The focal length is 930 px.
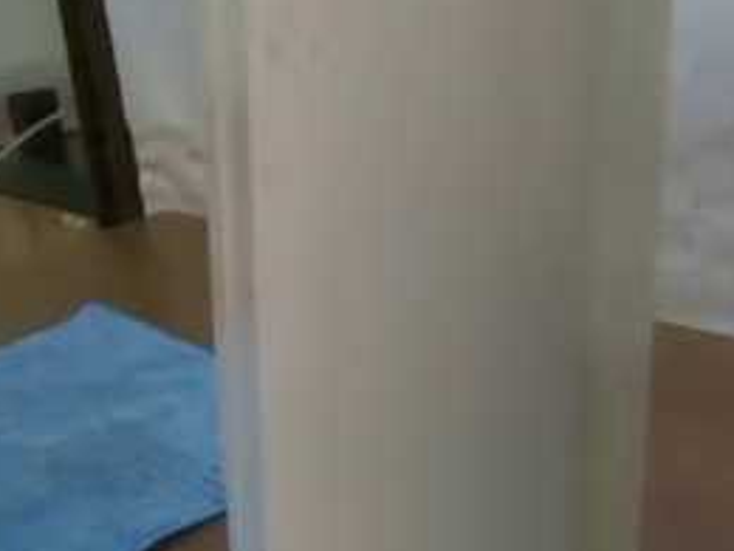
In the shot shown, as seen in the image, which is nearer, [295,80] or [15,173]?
[295,80]

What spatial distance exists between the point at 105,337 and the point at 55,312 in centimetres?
9.0

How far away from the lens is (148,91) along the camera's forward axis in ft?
3.02

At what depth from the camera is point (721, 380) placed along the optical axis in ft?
1.55

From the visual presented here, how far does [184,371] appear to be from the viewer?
1.895ft

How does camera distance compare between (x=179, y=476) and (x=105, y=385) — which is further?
(x=105, y=385)

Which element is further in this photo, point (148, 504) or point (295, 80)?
point (148, 504)

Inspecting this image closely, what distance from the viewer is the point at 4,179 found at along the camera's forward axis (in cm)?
139.0

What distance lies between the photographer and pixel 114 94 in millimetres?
980

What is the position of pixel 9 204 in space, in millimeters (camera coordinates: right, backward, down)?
(-528, -1407, -105)

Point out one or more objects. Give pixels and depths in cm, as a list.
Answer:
- pipette [430, 267]: 5.5 cm

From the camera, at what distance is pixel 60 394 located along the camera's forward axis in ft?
1.88

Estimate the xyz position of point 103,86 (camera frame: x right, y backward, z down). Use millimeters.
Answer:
(-272, -975, -196)

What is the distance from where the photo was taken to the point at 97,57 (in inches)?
37.90

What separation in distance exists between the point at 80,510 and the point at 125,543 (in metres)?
0.04

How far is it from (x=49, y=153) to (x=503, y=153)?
1326mm

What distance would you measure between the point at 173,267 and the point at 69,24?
340 millimetres

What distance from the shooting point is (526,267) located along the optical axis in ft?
0.18
